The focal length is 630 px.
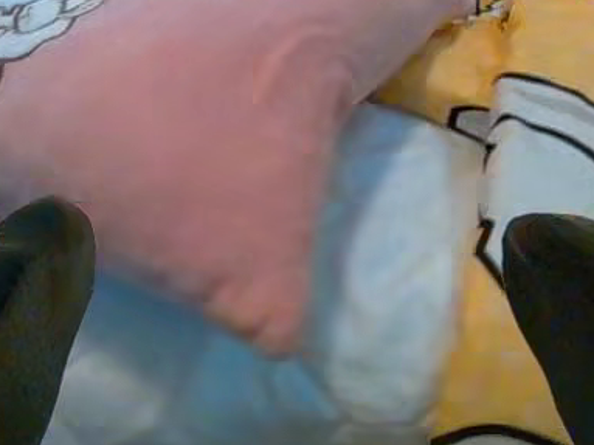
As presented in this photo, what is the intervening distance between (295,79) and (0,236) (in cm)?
21.4

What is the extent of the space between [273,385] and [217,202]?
108 millimetres

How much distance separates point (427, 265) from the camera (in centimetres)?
33.4

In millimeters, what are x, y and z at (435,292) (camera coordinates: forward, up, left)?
(324, -35, -68)

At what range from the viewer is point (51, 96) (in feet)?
0.843

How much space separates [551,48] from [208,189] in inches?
11.39

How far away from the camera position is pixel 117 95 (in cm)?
25.5

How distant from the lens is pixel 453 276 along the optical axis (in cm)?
32.8

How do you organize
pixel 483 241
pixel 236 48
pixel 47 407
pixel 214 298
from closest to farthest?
pixel 47 407 → pixel 214 298 → pixel 236 48 → pixel 483 241

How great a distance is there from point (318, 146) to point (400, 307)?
0.095m

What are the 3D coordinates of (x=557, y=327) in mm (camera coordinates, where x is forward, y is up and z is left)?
(93, -15, -36)

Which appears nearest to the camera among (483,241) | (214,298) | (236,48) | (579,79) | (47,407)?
(47,407)

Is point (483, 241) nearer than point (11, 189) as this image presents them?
No

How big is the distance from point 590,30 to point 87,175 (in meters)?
0.354

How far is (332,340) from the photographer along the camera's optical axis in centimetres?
31.4

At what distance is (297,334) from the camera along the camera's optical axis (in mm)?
247

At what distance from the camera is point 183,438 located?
301mm

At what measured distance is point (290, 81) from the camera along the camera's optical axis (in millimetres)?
280

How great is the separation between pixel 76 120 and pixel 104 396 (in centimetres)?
13.3

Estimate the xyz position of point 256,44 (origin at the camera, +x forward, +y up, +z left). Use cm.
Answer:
(27.8, 8.0, 1.8)

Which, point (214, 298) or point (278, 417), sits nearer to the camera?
point (214, 298)

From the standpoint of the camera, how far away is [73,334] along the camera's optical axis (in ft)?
0.311

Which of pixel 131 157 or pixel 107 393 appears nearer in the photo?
pixel 131 157
